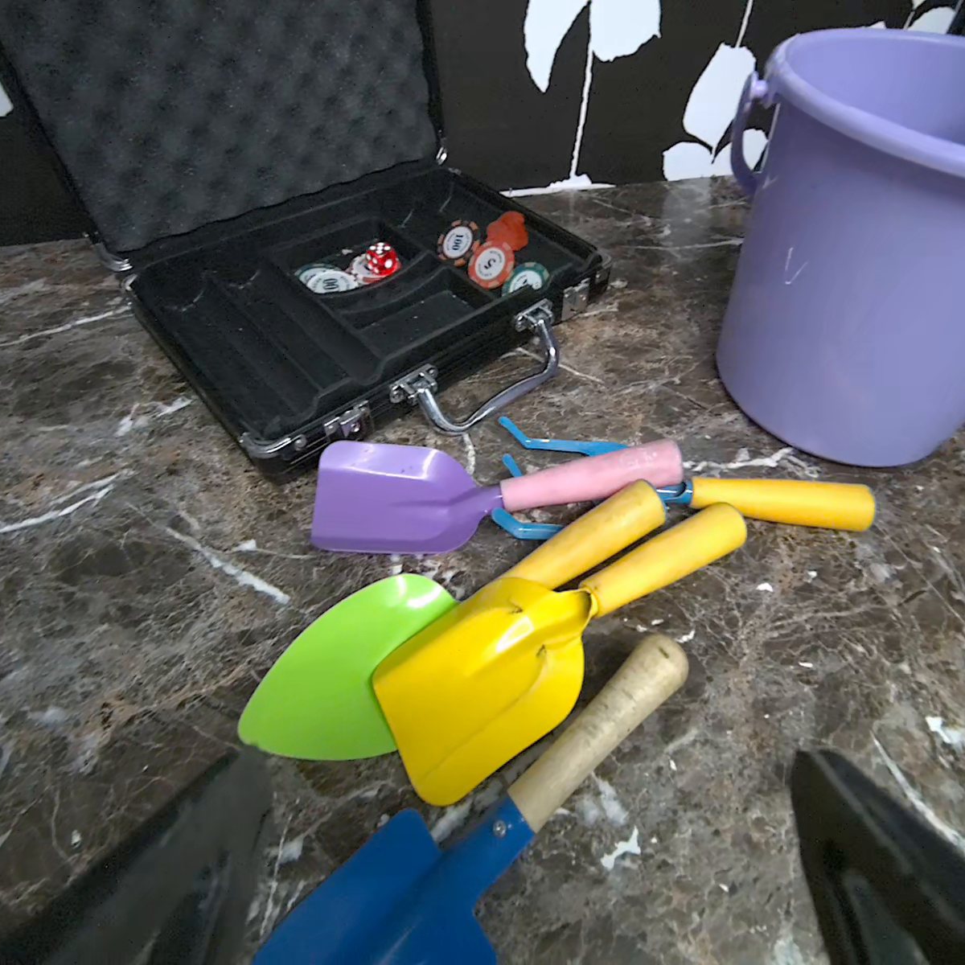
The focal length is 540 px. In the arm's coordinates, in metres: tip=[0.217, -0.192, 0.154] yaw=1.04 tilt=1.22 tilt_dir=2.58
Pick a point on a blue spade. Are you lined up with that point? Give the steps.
Blue spade: at (404, 901)
Spot straight below the gripper: (495, 895)
Offset right in the image ≈ -0.032 m
Offset up in the image ≈ -0.003 m
Image right, in the arm's axes = (cos(yaw), sin(yaw)) = (cos(1.04), sin(1.04)) = (0.506, 0.862)
Image up, in the arm's axes = (-sin(yaw), cos(yaw)) = (-0.862, 0.506)
Move = offset right · image right + offset up · image up = -0.032 · (0.506, 0.862) + (-0.003) · (-0.862, 0.506) = (-0.014, -0.029) m
New position = tip + move = (0.217, -0.192) + (-0.014, -0.029) = (0.203, -0.221) m
Distance to move = √((-0.014)² + (-0.029)²) = 0.032 m
Lined up (within 0.02 m)? 0.032 ≥ 0.02, so no
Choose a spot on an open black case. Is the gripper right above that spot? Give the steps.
Open black case: at (271, 352)
Spot straight below the gripper: (495, 895)
Offset right in the image ≈ -0.158 m
Offset up in the image ≈ 0.271 m
Image right, in the arm's axes = (cos(yaw), sin(yaw)) = (cos(1.04), sin(1.04)) = (0.506, 0.862)
Image up, in the arm's axes = (-sin(yaw), cos(yaw)) = (-0.862, 0.506)
Move = offset right · image right + offset up · image up = -0.158 · (0.506, 0.862) + 0.271 · (-0.862, 0.506) = (-0.314, 0.001) m
New position = tip + move = (0.217, -0.192) + (-0.314, 0.001) = (-0.097, -0.191) m
Distance to move = √((-0.314)² + 0.001²) = 0.314 m
Lined up (within 0.02 m)? 0.314 ≥ 0.02, so no
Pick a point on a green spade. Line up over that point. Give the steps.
Green spade: at (329, 670)
Spot straight below the gripper: (495, 895)
Offset right in the image ≈ -0.075 m
Offset up in the image ≈ 0.072 m
Image right, in the arm's axes = (cos(yaw), sin(yaw)) = (cos(1.04), sin(1.04)) = (0.506, 0.862)
Image up, in the arm's axes = (-sin(yaw), cos(yaw)) = (-0.862, 0.506)
Move = offset right · image right + offset up · image up = -0.075 · (0.506, 0.862) + 0.072 · (-0.862, 0.506) = (-0.100, -0.028) m
New position = tip + move = (0.217, -0.192) + (-0.100, -0.028) = (0.117, -0.220) m
Distance to move = √((-0.100)² + (-0.028)²) = 0.104 m
Already lined up (within 0.02 m)? 0.104 ≥ 0.02, so no
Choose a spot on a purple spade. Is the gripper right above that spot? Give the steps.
Purple spade: at (387, 503)
Spot straight below the gripper: (495, 895)
Offset right in the image ≈ -0.065 m
Offset up in the image ≈ 0.160 m
Image right, in the arm's axes = (cos(yaw), sin(yaw)) = (cos(1.04), sin(1.04)) = (0.506, 0.862)
Image up, in the arm's axes = (-sin(yaw), cos(yaw)) = (-0.862, 0.506)
Move = offset right · image right + offset up · image up = -0.065 · (0.506, 0.862) + 0.160 · (-0.862, 0.506) = (-0.171, 0.025) m
New position = tip + move = (0.217, -0.192) + (-0.171, 0.025) = (0.046, -0.167) m
Distance to move = √((-0.171)² + 0.025²) = 0.173 m
Lined up (within 0.02 m)? 0.173 ≥ 0.02, so no
